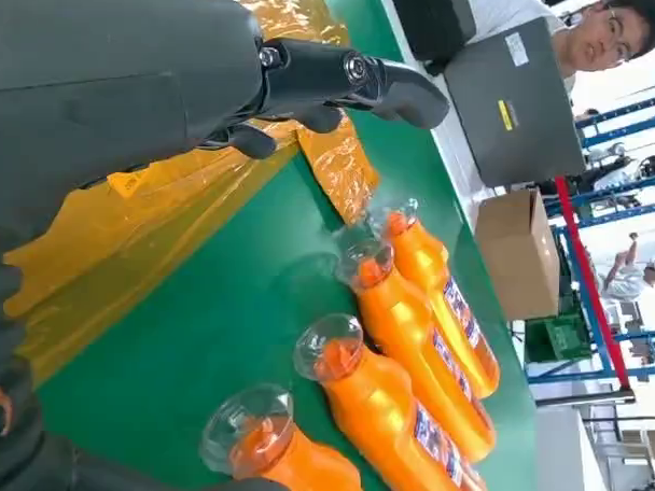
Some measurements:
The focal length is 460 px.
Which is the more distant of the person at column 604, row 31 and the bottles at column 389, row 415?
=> The person, by depth.
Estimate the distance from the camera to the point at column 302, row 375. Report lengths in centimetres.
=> 35.5 centimetres from the camera.
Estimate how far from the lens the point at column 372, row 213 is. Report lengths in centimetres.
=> 52.3 centimetres, roughly.
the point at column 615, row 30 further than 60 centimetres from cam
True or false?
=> true
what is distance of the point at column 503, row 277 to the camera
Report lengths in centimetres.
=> 91.3 centimetres from the camera.
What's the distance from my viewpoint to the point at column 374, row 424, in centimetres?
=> Around 35.4 centimetres.
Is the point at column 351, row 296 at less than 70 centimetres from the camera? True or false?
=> true
